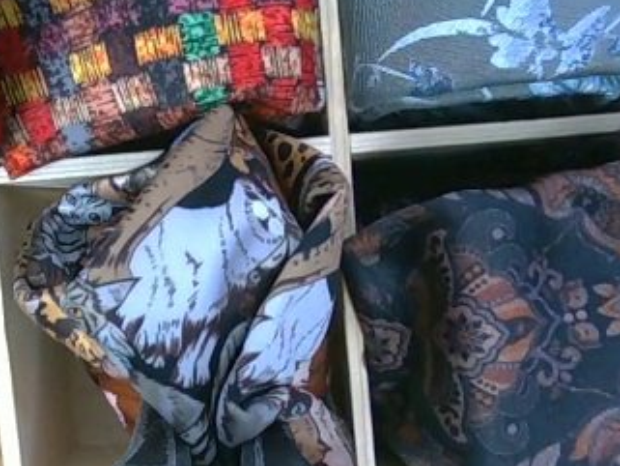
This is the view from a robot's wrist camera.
Q: Depth to the point at <8, 461>, please.
a) 296 mm b) 154 mm c) 571 mm
A: b
Q: What's the camera's distance to the point at <478, 339>?
a) 200 mm b) 139 mm c) 288 mm
A: b
Q: For the point at <578, 62> and the point at <470, 134>, whose distance to the camera is larger?
a) the point at <578, 62> b) the point at <470, 134>
A: b
Q: Check whether the distance from the camera to the point at <128, 205> exceeds 300 mm.
a) No b) Yes
A: a
